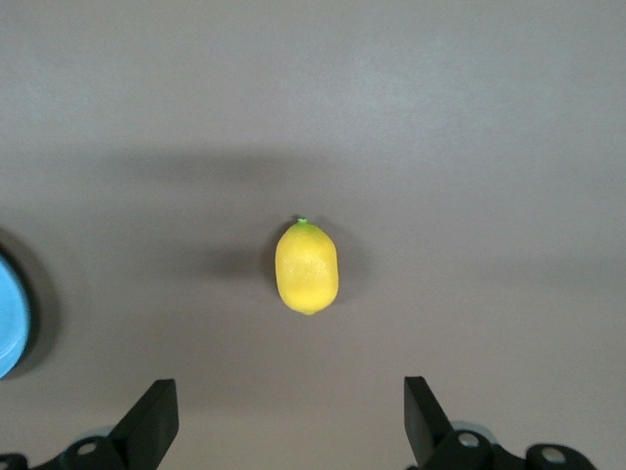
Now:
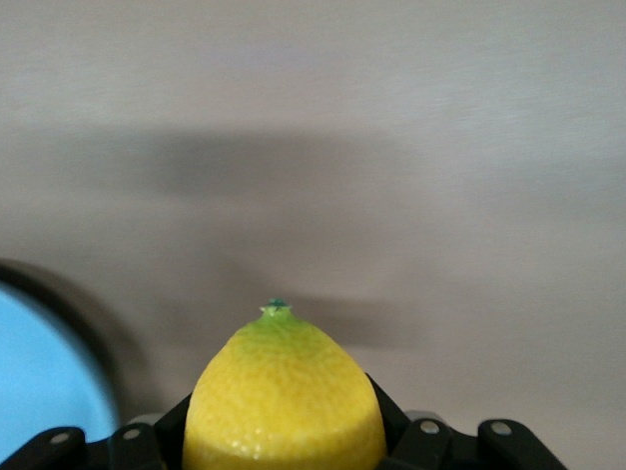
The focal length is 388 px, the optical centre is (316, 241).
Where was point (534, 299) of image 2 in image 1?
[250, 222]
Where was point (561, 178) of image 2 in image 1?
[250, 155]
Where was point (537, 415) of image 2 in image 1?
[267, 289]
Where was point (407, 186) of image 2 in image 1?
[173, 163]
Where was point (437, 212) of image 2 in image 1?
[191, 176]
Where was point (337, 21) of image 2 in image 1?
[123, 80]
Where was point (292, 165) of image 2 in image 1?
[111, 154]
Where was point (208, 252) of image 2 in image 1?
[72, 204]
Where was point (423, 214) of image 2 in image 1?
[184, 178]
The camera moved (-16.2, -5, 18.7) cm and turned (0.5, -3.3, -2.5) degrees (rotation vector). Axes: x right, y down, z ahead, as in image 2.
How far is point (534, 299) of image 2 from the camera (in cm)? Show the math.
In image 1: (250, 222)
Lens distortion: small
Corrected for the turn = (250, 222) rotated by (-0.5, 3.3, 2.5) degrees = (274, 223)
Shift in x = 274 - 534 = -260 px
Pixels from centre = 274 - 316 = -42 px
Depth = (focal length * move right - pixels from centre * move ahead) / shift = (388 * (-16.2) - (-42) * 18.7) / (-260) = (-6285.6 - (-785.4)) / (-260) = -5500.2 / (-260) = 21.2 cm
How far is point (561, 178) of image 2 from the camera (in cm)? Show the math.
In image 1: (250, 155)
Lens distortion: small
Corrected for the turn = (250, 155) rotated by (-0.5, 3.3, 2.5) degrees = (277, 157)
Shift in x = 277 - 561 = -284 px
Pixels from centre = 277 - 316 = -39 px
Depth = (focal length * move right - pixels from centre * move ahead) / shift = (388 * (-16.2) - (-39) * 18.7) / (-284) = (-6285.6 - (-729.3)) / (-284) = -5556.3 / (-284) = 19.6 cm
